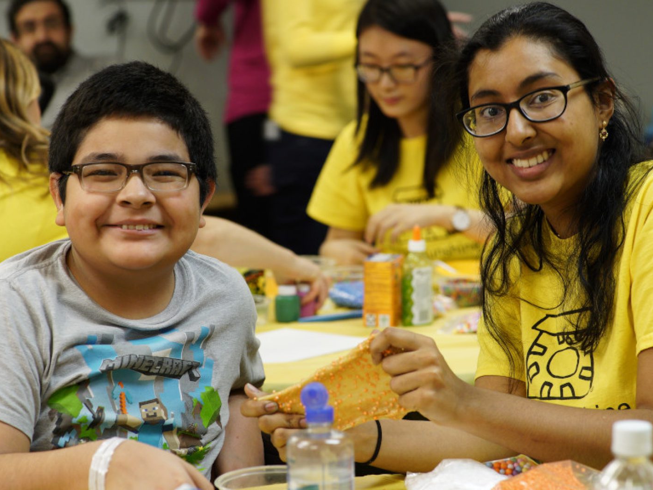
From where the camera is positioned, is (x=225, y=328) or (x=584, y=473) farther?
(x=225, y=328)

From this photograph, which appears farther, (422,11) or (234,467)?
(422,11)

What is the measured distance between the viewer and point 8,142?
7.79 ft

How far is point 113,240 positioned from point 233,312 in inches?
13.0

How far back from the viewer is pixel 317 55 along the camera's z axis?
375cm

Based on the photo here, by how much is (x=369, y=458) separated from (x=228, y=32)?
5.54 metres

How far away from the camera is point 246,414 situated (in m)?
1.39

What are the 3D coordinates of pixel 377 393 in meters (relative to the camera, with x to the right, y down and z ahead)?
(0.08, 0.24, 1.34)

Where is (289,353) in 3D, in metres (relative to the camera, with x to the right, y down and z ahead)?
(-0.10, 0.29, 2.23)

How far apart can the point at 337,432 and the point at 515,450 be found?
354 mm

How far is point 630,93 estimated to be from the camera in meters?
1.64

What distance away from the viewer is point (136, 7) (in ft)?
19.6

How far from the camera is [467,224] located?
3007 mm

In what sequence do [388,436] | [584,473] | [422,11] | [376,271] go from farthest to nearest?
[422,11]
[376,271]
[388,436]
[584,473]

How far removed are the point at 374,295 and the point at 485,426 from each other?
1135 millimetres

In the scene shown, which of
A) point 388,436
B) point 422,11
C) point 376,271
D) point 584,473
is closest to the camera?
point 584,473

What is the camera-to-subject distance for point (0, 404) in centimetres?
130

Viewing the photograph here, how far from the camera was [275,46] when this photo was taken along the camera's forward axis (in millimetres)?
3913

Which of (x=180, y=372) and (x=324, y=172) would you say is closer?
(x=180, y=372)

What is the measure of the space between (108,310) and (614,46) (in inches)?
173

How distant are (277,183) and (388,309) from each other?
1.68 meters

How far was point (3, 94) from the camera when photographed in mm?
2403

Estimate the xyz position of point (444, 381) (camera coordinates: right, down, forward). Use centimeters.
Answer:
(18, 21, 129)
